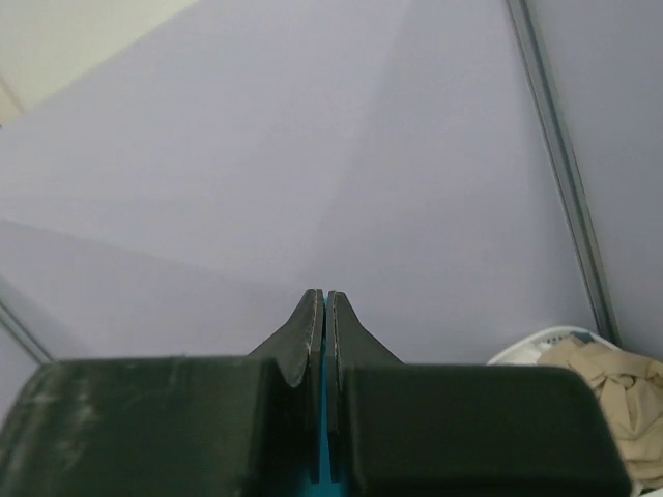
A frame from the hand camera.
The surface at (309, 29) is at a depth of 64.6 centimetres.
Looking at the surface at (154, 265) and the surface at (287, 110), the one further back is the surface at (154, 265).
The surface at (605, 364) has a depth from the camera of 64.7 centimetres.
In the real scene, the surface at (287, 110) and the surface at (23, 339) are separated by 78.3 centimetres, point to point.
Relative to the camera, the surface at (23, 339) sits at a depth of 89.8 centimetres.
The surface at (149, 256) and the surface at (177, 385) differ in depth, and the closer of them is the surface at (177, 385).
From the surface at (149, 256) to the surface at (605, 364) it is 84.9 centimetres.
